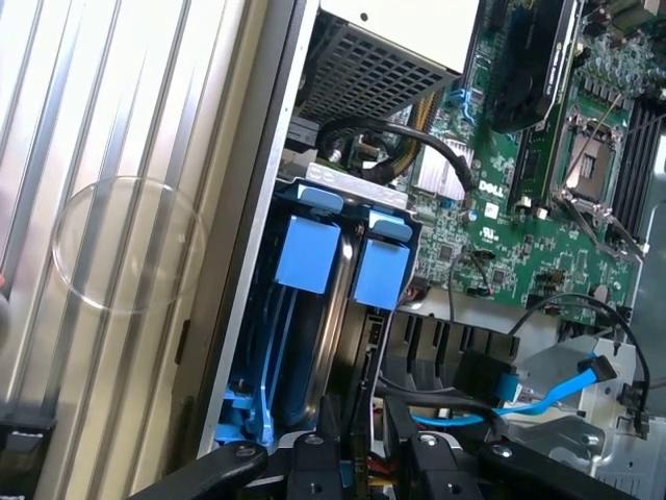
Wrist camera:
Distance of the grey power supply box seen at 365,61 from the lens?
17.1cm.
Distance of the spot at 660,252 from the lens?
39.9cm.
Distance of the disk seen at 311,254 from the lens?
15.7cm.
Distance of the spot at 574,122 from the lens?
37.5cm.
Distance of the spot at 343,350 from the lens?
17.0cm.
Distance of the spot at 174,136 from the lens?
29.1cm.
